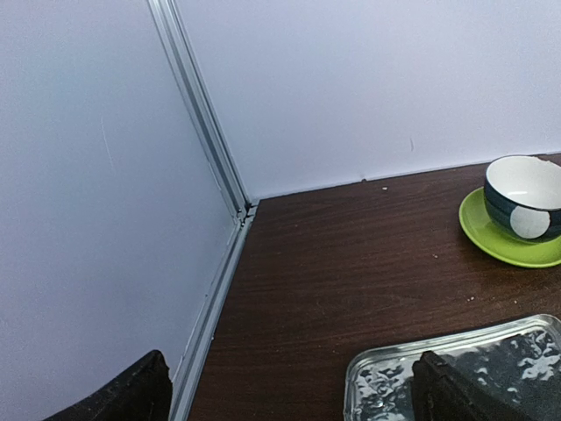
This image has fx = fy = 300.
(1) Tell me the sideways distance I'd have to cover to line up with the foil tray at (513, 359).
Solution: right by 6.8 inches
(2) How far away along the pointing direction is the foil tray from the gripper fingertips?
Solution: 1.8 inches
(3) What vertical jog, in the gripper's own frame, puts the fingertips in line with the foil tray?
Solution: down by 3.2 inches
